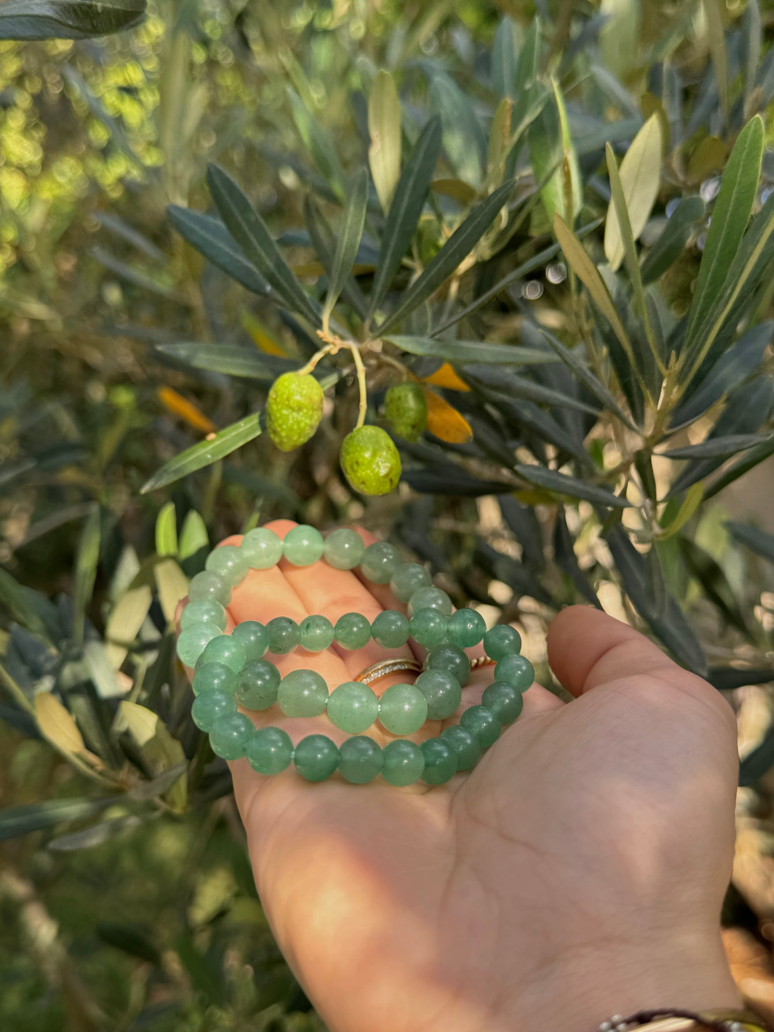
How long is the stacked bracelet at its longest point? I need it in cm. Round it. Answer in a sentence.
From one end to the other, the stacked bracelet is roughly 8 cm.
The stacked bracelet is how far from the camera? I need it in cm. Round it. Answer in a sentence.
Measured from the camera, the stacked bracelet is 21 cm away.
